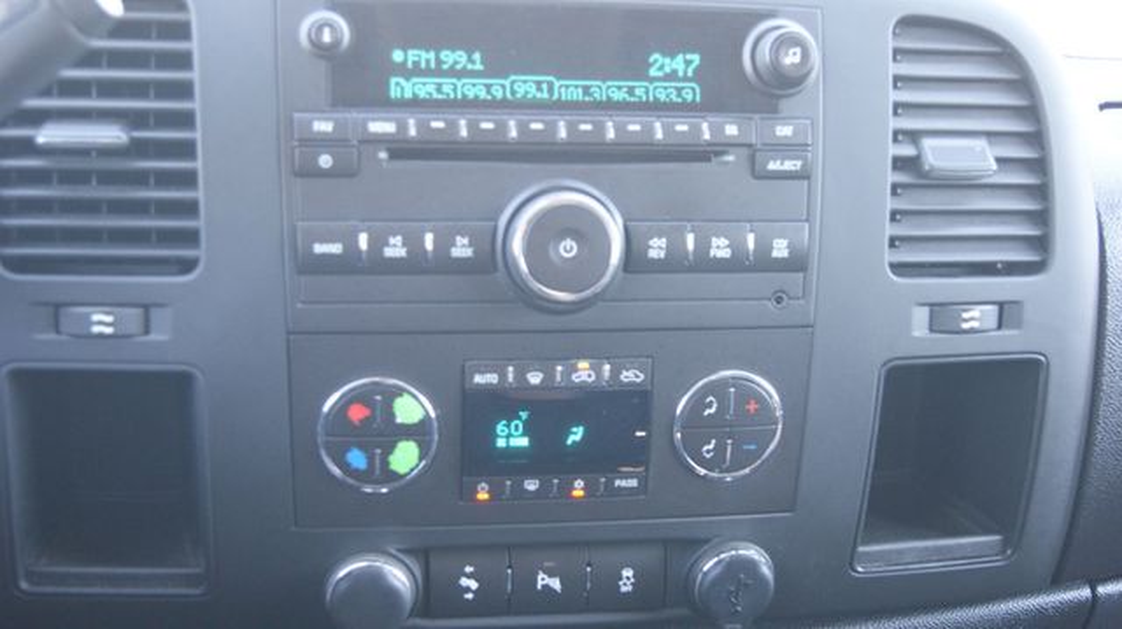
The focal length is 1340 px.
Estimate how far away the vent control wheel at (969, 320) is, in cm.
53.2
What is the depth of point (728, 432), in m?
0.52
